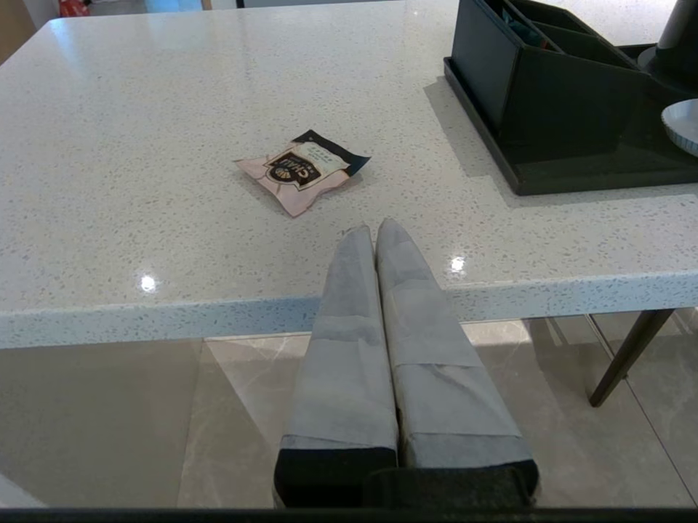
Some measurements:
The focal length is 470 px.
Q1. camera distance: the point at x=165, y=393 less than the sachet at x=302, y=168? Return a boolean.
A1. false

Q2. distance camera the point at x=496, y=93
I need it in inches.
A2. roughly 16.2 in

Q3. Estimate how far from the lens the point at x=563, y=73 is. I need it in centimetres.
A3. roughly 38.4 cm

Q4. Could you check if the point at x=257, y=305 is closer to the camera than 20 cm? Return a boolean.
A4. false

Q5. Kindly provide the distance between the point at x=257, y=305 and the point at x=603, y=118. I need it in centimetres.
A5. roughly 33.6 cm

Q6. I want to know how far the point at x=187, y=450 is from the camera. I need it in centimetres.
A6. roughly 110.5 cm

